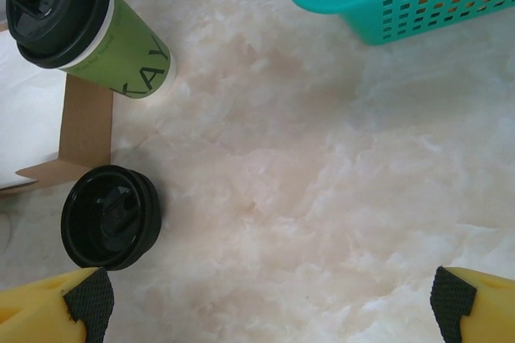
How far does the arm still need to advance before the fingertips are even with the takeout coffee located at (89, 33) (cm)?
Something like 18.3 centimeters.
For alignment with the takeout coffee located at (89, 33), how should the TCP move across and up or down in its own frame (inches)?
Move 5.1 inches to the left and 2.0 inches up.
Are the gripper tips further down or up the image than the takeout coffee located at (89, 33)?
The gripper tips are further down in the image.
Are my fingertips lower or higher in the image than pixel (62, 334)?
The fingertips are higher in the image.
